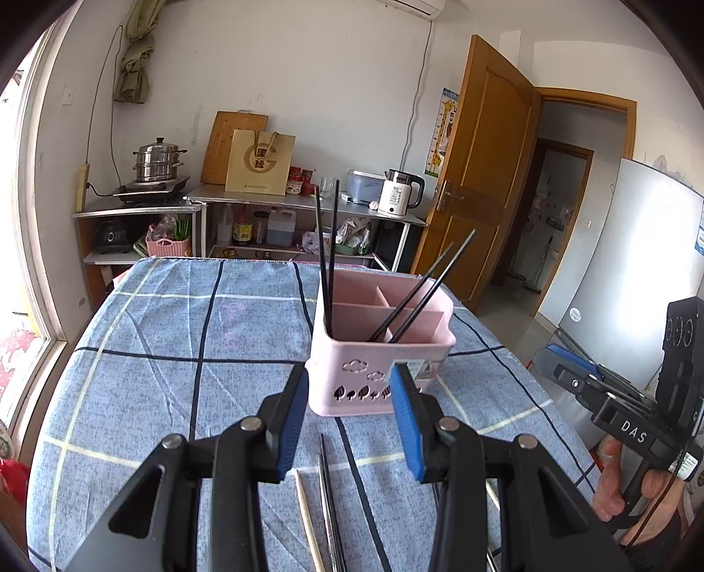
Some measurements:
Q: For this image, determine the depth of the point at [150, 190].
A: About 88.2 centimeters.
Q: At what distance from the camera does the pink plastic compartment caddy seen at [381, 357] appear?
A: About 26.0 centimeters.
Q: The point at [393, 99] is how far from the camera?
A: About 133.8 centimeters.
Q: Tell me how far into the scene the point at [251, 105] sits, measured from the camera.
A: About 116.1 centimeters.
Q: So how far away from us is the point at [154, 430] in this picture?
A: About 20.5 centimeters.
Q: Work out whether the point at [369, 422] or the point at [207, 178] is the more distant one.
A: The point at [207, 178].
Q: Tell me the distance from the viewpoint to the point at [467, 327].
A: About 52.6 centimeters.
